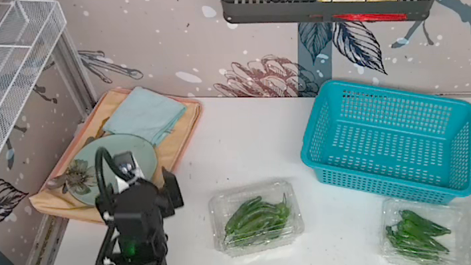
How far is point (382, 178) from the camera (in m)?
0.970
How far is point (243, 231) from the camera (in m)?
0.948
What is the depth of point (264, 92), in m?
1.256
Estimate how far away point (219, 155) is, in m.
1.068
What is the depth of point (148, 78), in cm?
121.9
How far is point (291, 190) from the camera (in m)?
0.975
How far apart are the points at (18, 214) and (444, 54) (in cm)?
101.3
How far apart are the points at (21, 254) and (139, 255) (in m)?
0.420
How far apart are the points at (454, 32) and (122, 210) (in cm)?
83.9
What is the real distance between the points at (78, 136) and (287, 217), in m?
0.551
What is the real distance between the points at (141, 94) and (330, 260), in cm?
63.2
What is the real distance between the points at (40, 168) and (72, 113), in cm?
20.0
